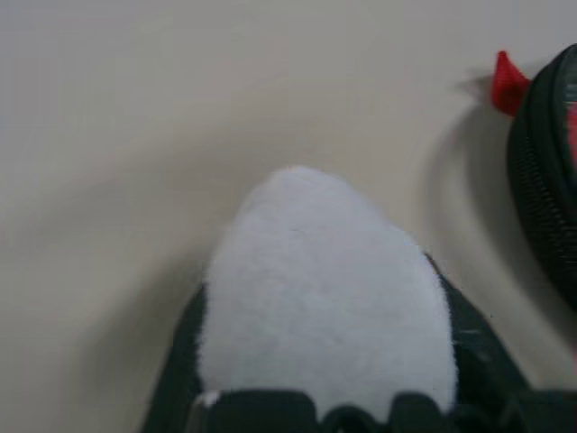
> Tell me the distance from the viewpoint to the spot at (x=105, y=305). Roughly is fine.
4 inches
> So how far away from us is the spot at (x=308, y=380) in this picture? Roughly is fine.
2 inches
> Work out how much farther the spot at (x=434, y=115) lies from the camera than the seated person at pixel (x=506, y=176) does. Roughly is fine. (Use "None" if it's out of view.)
None
